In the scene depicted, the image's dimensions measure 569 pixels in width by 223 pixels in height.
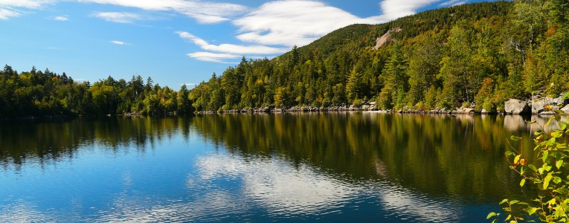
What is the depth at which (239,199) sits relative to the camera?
27000 millimetres

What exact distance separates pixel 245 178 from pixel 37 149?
43703 millimetres

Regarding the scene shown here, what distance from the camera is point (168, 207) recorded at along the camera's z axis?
84.8ft

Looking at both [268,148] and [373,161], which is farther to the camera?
[268,148]

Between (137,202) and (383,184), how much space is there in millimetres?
19619

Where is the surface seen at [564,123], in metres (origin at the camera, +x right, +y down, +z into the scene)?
(4.69, 0.19, 5.95)

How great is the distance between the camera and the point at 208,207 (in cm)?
2545

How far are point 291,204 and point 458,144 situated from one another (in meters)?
31.5

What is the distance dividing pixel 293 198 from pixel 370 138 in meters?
33.1

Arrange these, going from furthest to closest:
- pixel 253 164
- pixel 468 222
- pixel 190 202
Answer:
1. pixel 253 164
2. pixel 190 202
3. pixel 468 222

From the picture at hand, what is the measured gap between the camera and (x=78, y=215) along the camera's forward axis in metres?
24.9

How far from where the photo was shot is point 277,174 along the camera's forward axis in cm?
3447

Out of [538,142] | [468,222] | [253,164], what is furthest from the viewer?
[253,164]

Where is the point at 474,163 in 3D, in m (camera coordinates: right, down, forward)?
(19.19, 5.23, 36.03)

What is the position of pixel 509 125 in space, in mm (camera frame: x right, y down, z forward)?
(41648, 2543, 65812)

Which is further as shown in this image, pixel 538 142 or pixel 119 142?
pixel 119 142

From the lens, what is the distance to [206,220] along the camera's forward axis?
23.1 meters

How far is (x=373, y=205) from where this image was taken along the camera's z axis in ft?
80.7

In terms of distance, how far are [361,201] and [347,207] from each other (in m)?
1.67

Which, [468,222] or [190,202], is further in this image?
[190,202]

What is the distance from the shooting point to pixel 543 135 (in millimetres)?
6863

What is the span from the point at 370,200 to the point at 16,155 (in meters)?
51.5

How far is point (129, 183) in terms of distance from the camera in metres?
33.8
